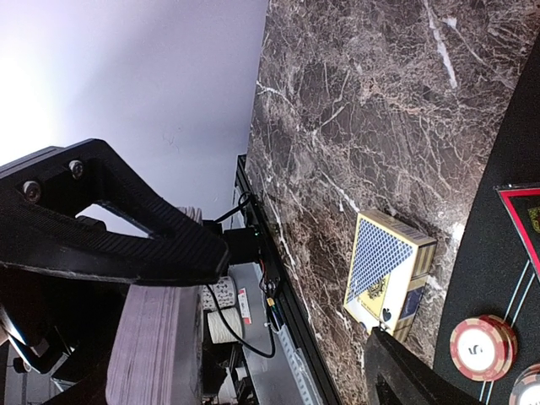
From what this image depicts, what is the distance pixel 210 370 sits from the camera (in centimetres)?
11.3

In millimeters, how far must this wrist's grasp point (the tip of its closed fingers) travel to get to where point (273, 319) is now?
419

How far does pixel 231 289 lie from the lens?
2.575 feet

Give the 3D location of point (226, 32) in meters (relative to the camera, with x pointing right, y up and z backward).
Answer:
(-0.062, 0.298, -0.444)

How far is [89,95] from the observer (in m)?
0.447

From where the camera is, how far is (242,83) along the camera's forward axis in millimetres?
519

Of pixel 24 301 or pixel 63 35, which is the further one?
pixel 63 35

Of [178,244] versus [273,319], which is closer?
[178,244]

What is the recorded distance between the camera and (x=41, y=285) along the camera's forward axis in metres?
0.090

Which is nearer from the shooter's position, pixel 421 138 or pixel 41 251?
pixel 41 251

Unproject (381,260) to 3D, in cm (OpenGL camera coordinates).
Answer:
(8.4, -4.0, -18.9)

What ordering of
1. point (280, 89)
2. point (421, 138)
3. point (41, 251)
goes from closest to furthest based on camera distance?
point (41, 251) < point (421, 138) < point (280, 89)

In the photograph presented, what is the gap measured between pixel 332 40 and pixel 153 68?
0.343 m

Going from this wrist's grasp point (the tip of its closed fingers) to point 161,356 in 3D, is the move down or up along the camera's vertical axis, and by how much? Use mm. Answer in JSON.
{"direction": "up", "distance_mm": 21}

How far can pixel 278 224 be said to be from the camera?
17.34 inches

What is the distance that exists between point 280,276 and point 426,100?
331 millimetres

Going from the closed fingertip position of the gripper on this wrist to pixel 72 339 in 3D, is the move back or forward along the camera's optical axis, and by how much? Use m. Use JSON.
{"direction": "forward", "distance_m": 0.018}

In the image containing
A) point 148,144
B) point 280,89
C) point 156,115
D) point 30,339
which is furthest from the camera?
point 148,144

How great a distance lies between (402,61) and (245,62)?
0.379 metres

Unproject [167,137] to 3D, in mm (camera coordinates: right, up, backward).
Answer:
(-192, 133, -555)

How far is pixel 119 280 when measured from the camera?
0.068 m

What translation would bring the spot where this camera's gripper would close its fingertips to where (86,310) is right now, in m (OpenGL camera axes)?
(-0.090, -0.003, -0.029)

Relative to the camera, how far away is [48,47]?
357mm

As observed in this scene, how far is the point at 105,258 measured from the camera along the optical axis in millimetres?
65

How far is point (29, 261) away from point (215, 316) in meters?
0.767

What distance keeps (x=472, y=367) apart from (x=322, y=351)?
23.0 centimetres

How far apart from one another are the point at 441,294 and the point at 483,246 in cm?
4.8
